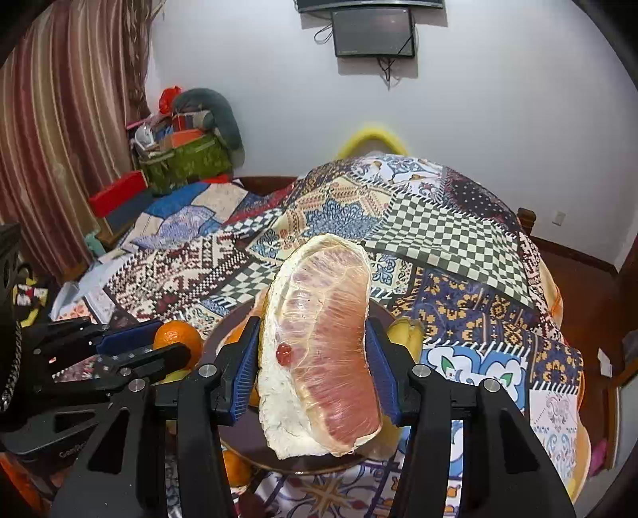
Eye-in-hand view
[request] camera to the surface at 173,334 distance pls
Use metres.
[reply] approx. 0.145m
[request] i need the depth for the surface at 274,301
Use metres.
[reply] approx. 0.114m
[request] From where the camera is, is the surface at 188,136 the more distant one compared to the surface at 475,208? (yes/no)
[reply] yes
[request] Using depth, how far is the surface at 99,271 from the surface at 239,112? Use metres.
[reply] approx. 1.293m
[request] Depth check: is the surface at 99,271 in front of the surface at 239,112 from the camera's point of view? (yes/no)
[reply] yes
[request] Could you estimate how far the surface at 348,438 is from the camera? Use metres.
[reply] approx. 0.085m
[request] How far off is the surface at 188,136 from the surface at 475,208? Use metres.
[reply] approx. 1.536m
